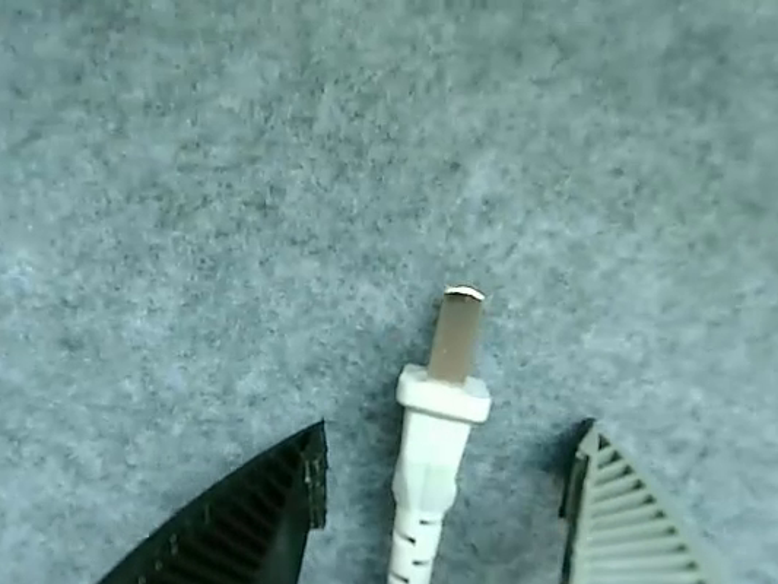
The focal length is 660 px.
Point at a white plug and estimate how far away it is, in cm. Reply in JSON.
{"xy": [444, 400], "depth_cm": 11.7}
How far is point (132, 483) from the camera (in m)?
0.134
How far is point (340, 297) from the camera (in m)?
0.127
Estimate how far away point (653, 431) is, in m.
0.126
